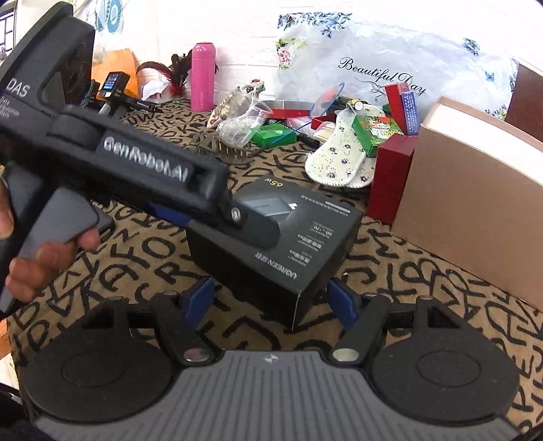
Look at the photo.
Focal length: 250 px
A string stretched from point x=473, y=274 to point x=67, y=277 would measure 0.39 meters.
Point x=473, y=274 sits 0.19 meters from the camera.
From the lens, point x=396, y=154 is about 0.20 meters away.
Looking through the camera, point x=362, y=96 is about 0.40 meters away.
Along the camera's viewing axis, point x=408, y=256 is 0.21 meters out.
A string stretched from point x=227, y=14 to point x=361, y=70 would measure 0.40 meters.
